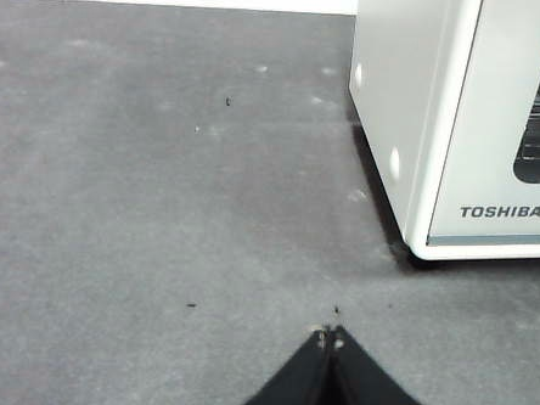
Ignoring sideways offset, the oven at (530, 74) is ahead of the fingertips along the gripper's axis by 129 mm.
The lateral correction needed for the oven at (530, 74) is to the right.
Going by the hand-eye camera, the hand must shift toward the oven at (530, 74) up.
